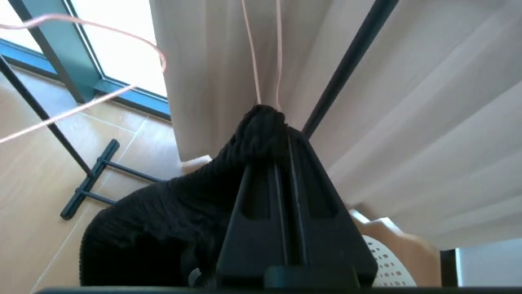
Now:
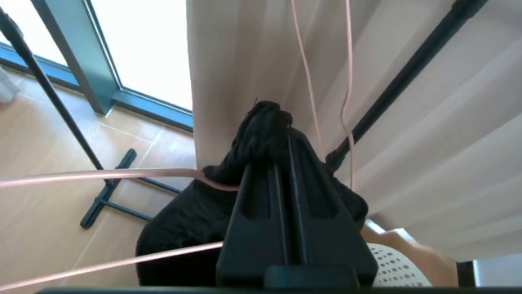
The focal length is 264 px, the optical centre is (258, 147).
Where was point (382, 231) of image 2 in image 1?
[367, 221]
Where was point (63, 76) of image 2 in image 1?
[40, 64]
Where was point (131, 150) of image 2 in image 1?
[114, 141]
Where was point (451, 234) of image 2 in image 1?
[433, 224]
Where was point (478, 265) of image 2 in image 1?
[460, 254]
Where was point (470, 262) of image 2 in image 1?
[452, 250]
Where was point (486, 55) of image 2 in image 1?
[453, 38]
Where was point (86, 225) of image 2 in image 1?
[67, 216]
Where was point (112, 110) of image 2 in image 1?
[94, 100]
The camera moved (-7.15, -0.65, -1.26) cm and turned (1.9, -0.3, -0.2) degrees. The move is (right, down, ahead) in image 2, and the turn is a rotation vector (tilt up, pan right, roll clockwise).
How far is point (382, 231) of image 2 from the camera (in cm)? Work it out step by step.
Match in image 1: (367, 221)
Lens distortion: small
Corrected for the turn = (367, 221) rotated by (-1.9, 0.3, 0.2) degrees = (369, 231)
Disparity in x = 369 - 382 = -13 px
Pixels from centre = 369 - 258 = 111 px
Depth = (focal length * move right - pixels from centre * move ahead) / disparity = (264 * (-7.15) - 111 * (-1.26)) / (-13) = (-1887.6 - (-139.86)) / (-13) = -1747.74 / (-13) = 134.4 cm
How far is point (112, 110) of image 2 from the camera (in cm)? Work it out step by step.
Match in image 1: (94, 100)
Lens distortion: small
Corrected for the turn = (94, 100) rotated by (-1.9, 0.3, 0.2) degrees = (97, 109)
Disparity in x = 97 - 112 = -15 px
Pixels from centre = 97 - 258 = -161 px
Depth = (focal length * move right - pixels from centre * move ahead) / disparity = (264 * (-7.15) - (-161) * (-1.26)) / (-15) = (-1887.6 - 202.86) / (-15) = -2090.46 / (-15) = 139.4 cm
